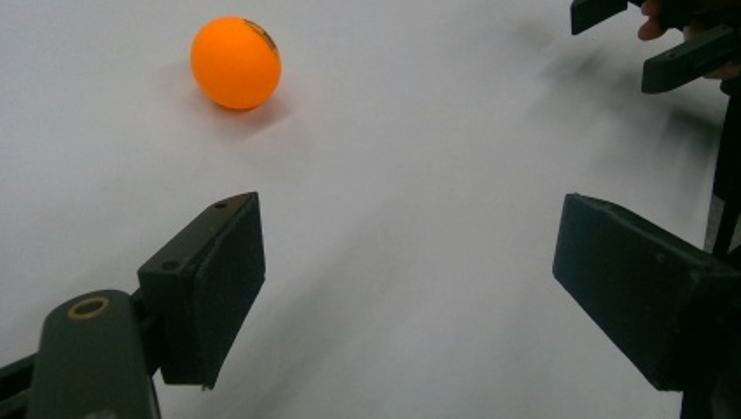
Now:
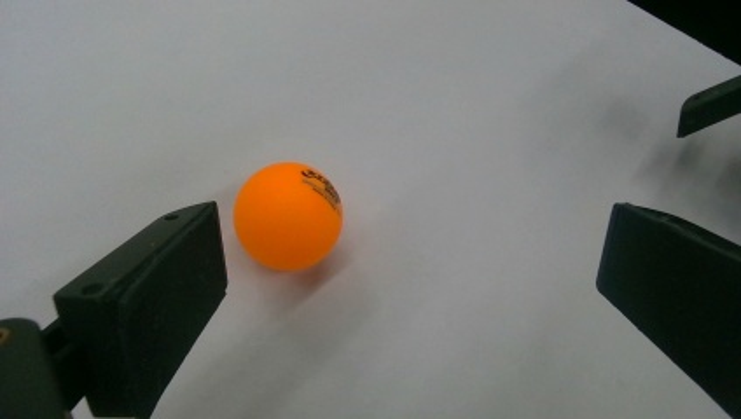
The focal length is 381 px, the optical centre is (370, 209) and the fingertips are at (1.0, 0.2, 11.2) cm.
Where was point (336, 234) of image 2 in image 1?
[276, 77]
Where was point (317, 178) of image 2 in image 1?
[256, 26]
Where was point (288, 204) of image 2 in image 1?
[236, 49]
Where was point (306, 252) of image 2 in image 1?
[252, 92]
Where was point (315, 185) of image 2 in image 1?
[256, 30]
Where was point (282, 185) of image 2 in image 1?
[229, 30]
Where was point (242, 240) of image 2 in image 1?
[200, 81]
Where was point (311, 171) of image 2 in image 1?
[254, 24]
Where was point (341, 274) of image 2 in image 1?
[284, 121]
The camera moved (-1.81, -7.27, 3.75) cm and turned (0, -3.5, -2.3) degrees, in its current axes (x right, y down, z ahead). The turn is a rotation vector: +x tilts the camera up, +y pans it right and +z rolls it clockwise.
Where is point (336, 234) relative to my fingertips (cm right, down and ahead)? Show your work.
In image 1: (276, 77)
Lens distortion: small
Without the rotation = (276, 77) rotated by (0, 3.5, 2.3) degrees = (306, 76)
Shift in y = 76 - 234 = -158 px
Pixels from centre = 76 - 209 = -133 px
Depth = (focal length × move down - pixels from centre × move ahead) / shift = (381 × (-7.27) - (-133) × 3.75) / (-158) = (-2769.87 - (-498.75)) / (-158) = -2271.12 / (-158) = 14.4 cm
Right of the camera = (x - centre x) × depth / focal length = (336 - 370) × 14.4 / 381 = -1.3 cm
Down from the camera = (y - centre y) × depth / focal length = (234 - 209) × 14.4 / 381 = 0.9 cm
Offset = (right, down, depth) - fingertips = (-1.3, 0.9, 14.4) - (1.0, 0.2, 11.2) = (-2.3, 0.7, 3.2) cm
Between the fingers? no
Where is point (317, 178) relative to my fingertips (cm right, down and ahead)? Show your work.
In image 1: (256, 26)
Lens distortion: small
Without the rotation = (256, 26) rotated by (0, 3.5, 2.3) degrees = (288, 25)
Shift in y = 25 - 178 = -153 px
Pixels from centre = 25 - 209 = -184 px
Depth = (focal length × move down - pixels from centre × move ahead) / shift = (381 × (-7.27) - (-184) × 3.75) / (-153) = (-2769.87 - (-690)) / (-153) = -2079.87 / (-153) = 13.6 cm
Right of the camera = (x - centre x) × depth / focal length = (317 - 370) × 13.6 / 381 = -1.9 cm
Down from the camera = (y - centre y) × depth / focal length = (178 - 209) × 13.6 / 381 = -1.1 cm
Offset = (right, down, depth) - fingertips = (-1.9, -1.1, 13.6) - (1.0, 0.2, 11.2) = (-2.9, -1.3, 2.4) cm
Between the fingers? no
